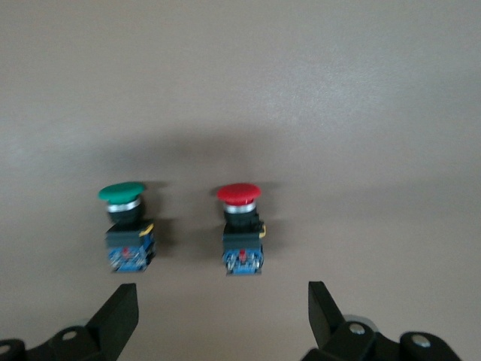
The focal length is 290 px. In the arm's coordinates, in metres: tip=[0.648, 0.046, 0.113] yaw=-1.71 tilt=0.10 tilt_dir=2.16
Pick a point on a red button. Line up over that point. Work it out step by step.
Red button: pixel (242, 226)
Where the gripper would land: (236, 230)
Gap right in the image ≈ 0.006 m
Gap up in the image ≈ 0.003 m
Image right, in the arm's axes = (cos(yaw), sin(yaw)) = (cos(-1.71), sin(-1.71)) = (-0.139, -0.990)
Image up, in the arm's axes = (-sin(yaw), cos(yaw)) = (0.990, -0.139)
Move = gap right × image right + gap up × image up = 0.006 × (-0.139, -0.990) + 0.003 × (0.990, -0.139) = (0.002, -0.006) m
Goal = tip + move = (0.648, 0.046) + (0.002, -0.006) = (0.650, 0.040) m
Distance to move = √(0.002² + (-0.006)²) = 0.006 m
Lined up before moving (within 0.02 m)? 0.006 < 0.02, so yes
